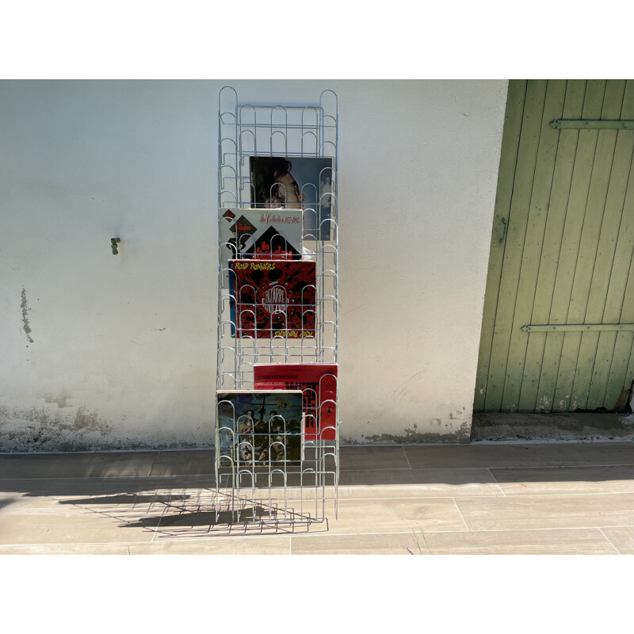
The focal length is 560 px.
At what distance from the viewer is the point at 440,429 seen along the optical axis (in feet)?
9.42

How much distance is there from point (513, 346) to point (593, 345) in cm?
44

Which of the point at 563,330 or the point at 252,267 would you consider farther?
the point at 563,330

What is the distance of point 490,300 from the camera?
289 cm

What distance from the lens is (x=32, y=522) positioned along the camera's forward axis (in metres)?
2.23

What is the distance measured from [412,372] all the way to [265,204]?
3.73ft

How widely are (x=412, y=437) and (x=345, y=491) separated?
0.58 meters

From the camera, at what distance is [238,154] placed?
244 centimetres

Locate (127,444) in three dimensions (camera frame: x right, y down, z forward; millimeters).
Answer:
(-950, 636, 2789)

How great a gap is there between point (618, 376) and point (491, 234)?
3.79 feet

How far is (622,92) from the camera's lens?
103 inches

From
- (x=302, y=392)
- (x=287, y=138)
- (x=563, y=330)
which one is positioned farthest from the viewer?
(x=563, y=330)

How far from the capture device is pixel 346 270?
8.59 feet

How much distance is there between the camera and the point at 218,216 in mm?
2299

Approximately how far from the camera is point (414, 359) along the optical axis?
2.77 m

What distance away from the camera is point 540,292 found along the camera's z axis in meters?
2.90

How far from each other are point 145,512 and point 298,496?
25.3 inches

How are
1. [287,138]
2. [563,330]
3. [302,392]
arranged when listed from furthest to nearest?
[563,330] > [287,138] > [302,392]

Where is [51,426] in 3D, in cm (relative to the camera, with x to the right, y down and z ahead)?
(-131, 54, 276)

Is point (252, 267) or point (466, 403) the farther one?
point (466, 403)

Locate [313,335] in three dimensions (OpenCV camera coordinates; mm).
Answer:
(-14, 72, 2170)

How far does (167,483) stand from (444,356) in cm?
145
